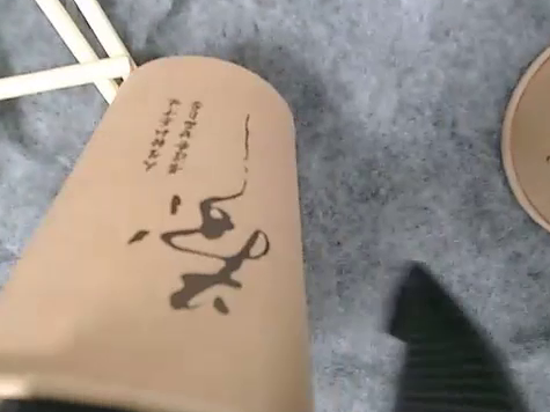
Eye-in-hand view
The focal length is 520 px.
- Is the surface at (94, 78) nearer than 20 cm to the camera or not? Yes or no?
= Yes
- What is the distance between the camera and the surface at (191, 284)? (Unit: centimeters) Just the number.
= 8.4
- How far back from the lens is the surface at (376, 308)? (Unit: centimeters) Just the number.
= 18.3
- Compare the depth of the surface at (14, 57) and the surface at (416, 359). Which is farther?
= surface at (14, 57)
